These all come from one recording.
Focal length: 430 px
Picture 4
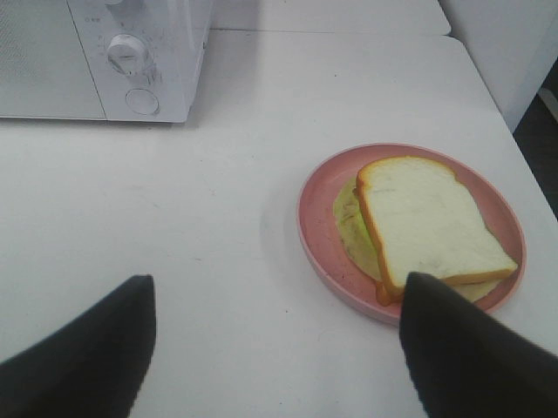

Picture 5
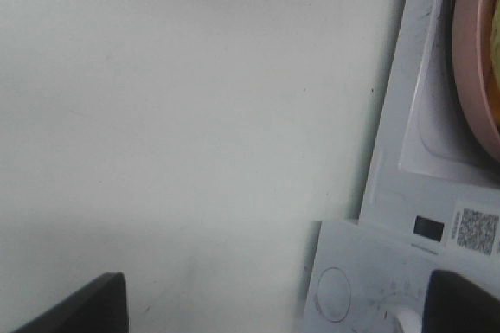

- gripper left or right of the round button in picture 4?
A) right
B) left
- A
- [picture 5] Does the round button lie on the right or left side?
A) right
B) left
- A
